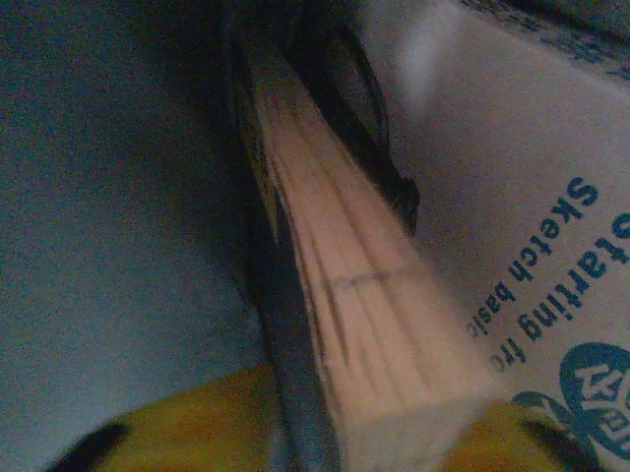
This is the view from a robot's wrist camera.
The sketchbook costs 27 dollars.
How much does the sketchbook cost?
27 dollars

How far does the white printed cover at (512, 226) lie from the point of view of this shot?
I'd estimate 3.0 inches.

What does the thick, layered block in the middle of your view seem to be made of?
Sheets of paper

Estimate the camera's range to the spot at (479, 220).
The spot at (479, 220) sits about 3.3 inches away.

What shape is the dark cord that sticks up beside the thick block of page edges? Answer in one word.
Loop

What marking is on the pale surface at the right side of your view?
It has blue-green printed lettering and a rounded logo.

